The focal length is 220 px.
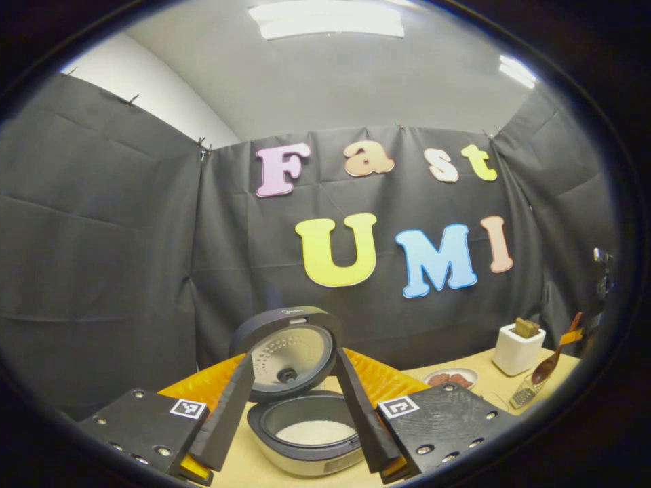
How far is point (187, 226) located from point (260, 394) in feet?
3.249

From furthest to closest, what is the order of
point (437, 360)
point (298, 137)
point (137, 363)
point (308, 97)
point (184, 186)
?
point (308, 97), point (298, 137), point (184, 186), point (437, 360), point (137, 363)

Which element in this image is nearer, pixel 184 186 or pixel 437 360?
pixel 437 360

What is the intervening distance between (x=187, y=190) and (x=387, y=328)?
1295mm

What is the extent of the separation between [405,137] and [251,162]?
955 mm

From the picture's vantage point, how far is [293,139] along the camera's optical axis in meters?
1.180

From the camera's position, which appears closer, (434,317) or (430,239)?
(434,317)

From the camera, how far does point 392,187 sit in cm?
100.8

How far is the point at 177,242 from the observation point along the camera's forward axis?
0.872 meters

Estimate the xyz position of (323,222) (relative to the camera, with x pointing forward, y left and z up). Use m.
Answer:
(0.966, 0.006, 0.108)

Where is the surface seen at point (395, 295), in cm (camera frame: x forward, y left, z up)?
(85.6, -29.7, -23.9)

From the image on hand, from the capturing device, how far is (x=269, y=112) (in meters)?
2.680

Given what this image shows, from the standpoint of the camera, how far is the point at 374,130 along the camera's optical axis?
3.823 feet

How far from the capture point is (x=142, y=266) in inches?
25.43

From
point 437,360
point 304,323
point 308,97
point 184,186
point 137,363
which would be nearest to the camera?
point 304,323

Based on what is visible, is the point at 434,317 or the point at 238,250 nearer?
the point at 434,317

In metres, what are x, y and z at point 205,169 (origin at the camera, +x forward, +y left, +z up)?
(1.155, 0.750, 0.556)

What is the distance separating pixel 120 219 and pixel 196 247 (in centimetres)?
44.0

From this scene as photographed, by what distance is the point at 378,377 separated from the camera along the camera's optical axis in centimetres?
11.3

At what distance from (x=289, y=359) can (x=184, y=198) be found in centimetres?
107.1

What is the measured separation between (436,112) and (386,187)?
2591mm

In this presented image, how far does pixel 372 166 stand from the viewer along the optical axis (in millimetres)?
1055

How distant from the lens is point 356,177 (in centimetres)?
104.3
